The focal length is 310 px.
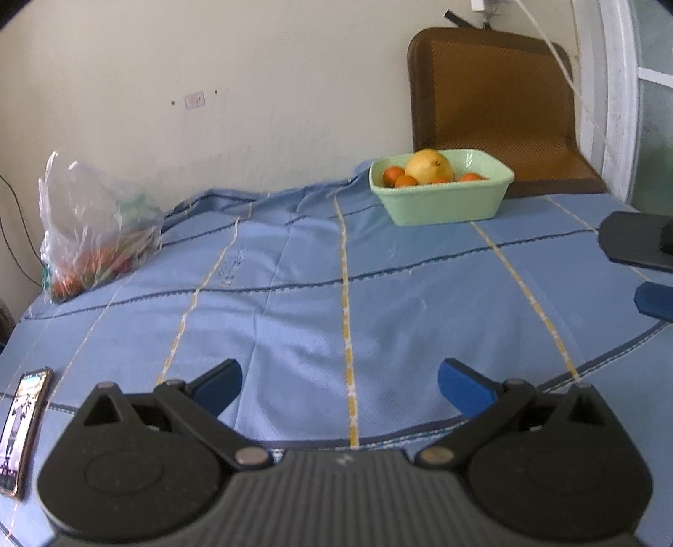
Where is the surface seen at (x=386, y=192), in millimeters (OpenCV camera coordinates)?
(44, -104, 324)

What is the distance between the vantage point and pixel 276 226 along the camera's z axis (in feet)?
1.33

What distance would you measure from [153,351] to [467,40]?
0.60m

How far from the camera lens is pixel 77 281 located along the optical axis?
359mm

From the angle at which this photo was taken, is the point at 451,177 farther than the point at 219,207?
No

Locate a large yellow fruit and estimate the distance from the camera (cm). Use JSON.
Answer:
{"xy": [430, 165], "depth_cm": 36.9}

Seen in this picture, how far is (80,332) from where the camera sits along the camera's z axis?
28.4cm

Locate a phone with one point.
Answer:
(23, 425)

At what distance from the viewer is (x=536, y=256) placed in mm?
273

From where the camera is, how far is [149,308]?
0.30 m

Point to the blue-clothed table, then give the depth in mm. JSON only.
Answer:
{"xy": [295, 303], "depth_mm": 271}

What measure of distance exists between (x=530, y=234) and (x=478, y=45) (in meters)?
0.34

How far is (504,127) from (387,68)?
0.23 m

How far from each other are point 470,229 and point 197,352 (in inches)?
12.00

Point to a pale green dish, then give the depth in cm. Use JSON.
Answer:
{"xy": [446, 202], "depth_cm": 32.6}

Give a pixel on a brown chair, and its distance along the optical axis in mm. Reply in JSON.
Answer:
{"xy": [492, 105], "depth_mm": 429}

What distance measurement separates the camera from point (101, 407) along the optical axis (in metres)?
0.07

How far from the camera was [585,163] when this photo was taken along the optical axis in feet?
1.50

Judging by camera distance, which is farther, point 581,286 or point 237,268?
point 237,268

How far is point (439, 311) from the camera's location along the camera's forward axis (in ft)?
0.77

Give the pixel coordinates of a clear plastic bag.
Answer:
[91,236]

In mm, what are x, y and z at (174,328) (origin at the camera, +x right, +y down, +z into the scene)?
(-163, 37, 266)

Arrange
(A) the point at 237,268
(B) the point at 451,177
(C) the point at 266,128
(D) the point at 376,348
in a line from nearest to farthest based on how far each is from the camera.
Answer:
1. (D) the point at 376,348
2. (A) the point at 237,268
3. (B) the point at 451,177
4. (C) the point at 266,128
